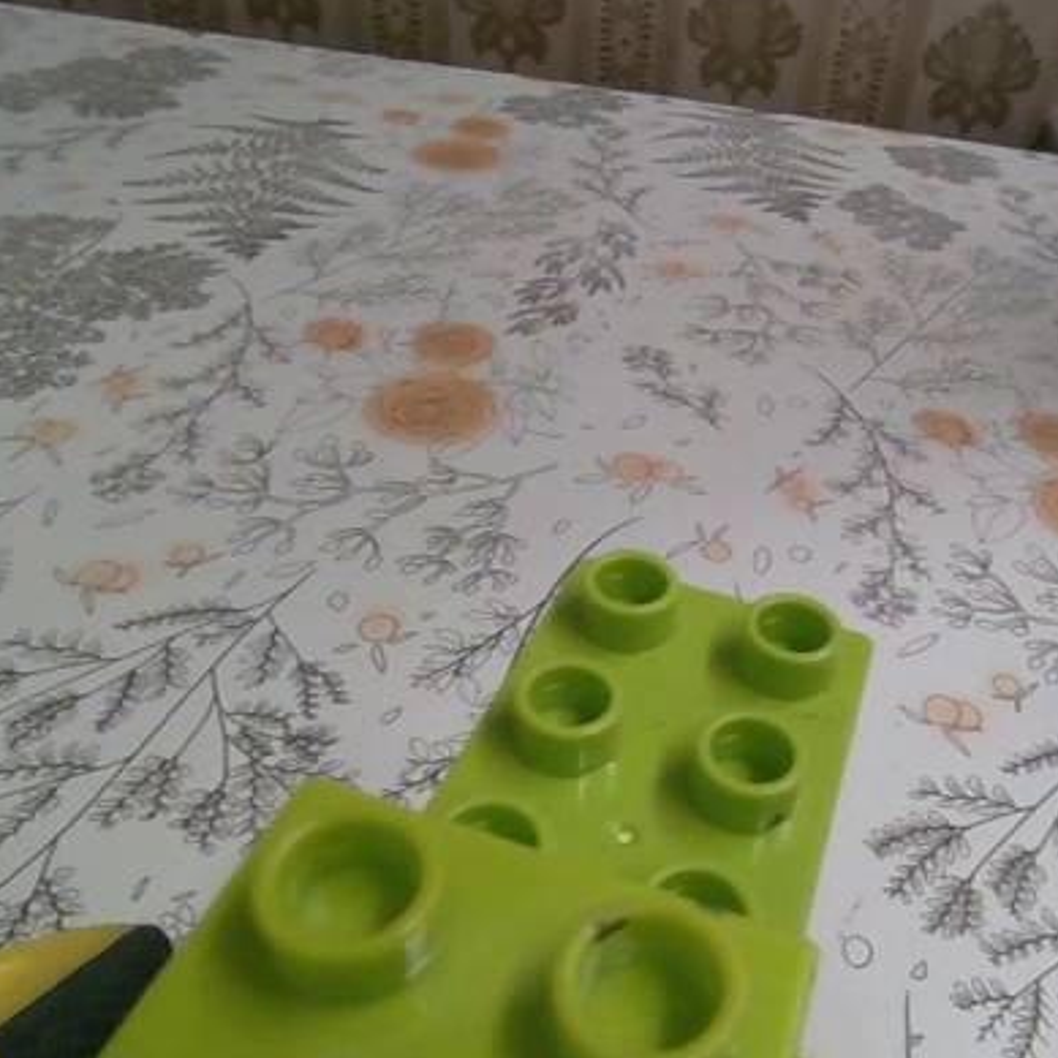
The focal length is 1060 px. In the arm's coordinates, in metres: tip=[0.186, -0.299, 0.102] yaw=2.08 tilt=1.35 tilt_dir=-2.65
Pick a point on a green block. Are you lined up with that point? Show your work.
Green block: at (662, 738)
Going straight down, the gripper lands at: (696, 971)
Error right in the image: about -0.004 m
Error up in the image: about 0.011 m
Image right, in the arm's axes = (cos(yaw), sin(yaw)) = (cos(2.08), sin(2.08)) = (-0.487, 0.873)
Image up, in the arm's axes = (-sin(yaw), cos(yaw)) = (-0.873, -0.487)
Move = error right * image right + error up * image up = -0.004 * (-0.487, 0.873) + 0.011 * (-0.873, -0.487) = (-0.008, -0.009) m
Target = tip + move = (0.186, -0.299) + (-0.008, -0.009) = (0.178, -0.308) m
Length of the move = sqrt((-0.008)^2 + (-0.009)^2) = 0.012 m
Lined up (within 0.02 m)? 0.012 < 0.02, so yes
